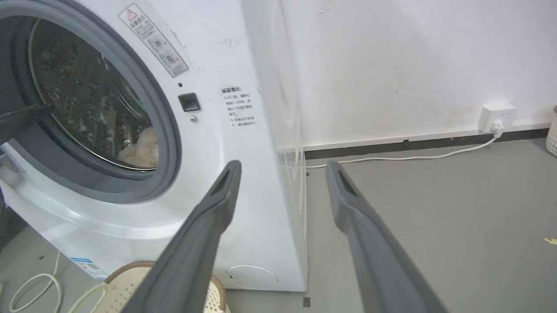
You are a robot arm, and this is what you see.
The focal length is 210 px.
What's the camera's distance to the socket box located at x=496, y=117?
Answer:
70.9 cm
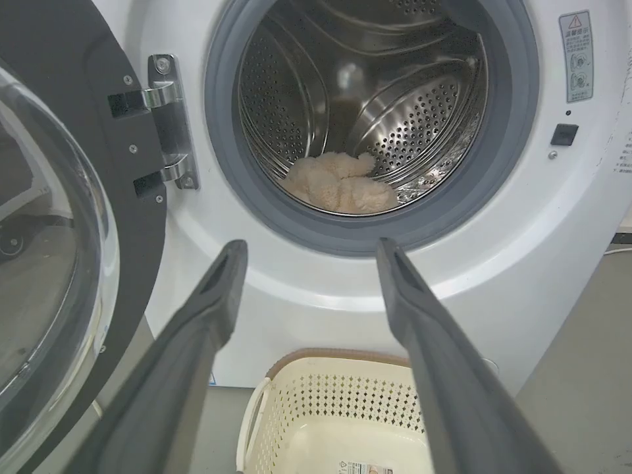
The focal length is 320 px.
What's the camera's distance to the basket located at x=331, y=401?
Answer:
53.5 cm
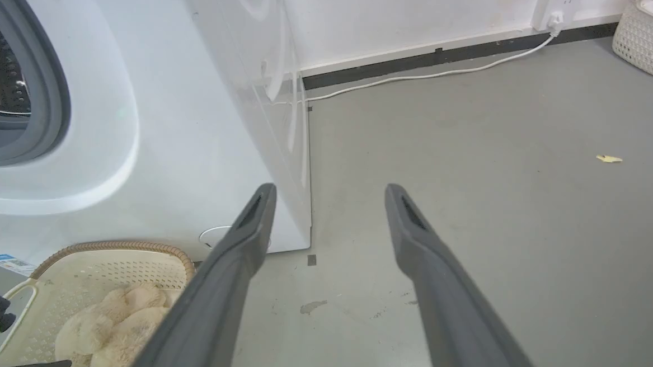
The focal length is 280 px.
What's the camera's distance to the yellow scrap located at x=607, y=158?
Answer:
53.0 cm
